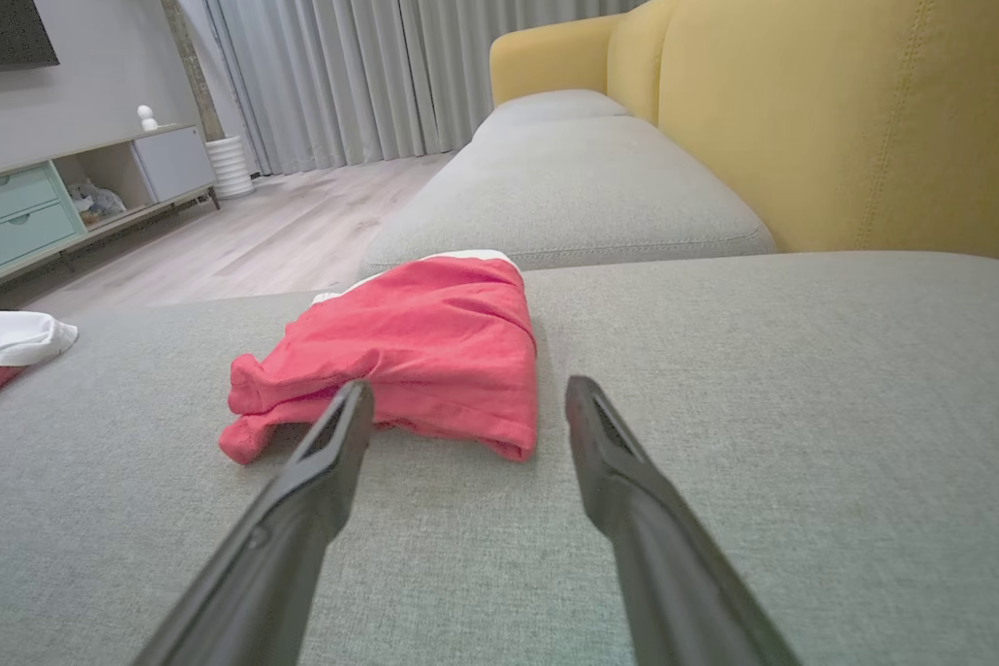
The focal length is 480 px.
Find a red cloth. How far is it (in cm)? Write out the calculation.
Position in the image: (421, 333)
Edge pixels: (235, 361), (534, 358)
Apparent span = sqrt((534 - 235)**2 + (361 - 358)**2) = 299 px
True span ~ 15.2 cm
Distance from the camera = focal length * true span / apparent span = 480 * 15.2 / 299 = 24.4 cm
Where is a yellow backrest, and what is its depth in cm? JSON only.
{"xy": [869, 92], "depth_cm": 46.3}
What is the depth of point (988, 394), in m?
0.221
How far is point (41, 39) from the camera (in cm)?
208.0
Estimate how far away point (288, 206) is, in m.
2.657
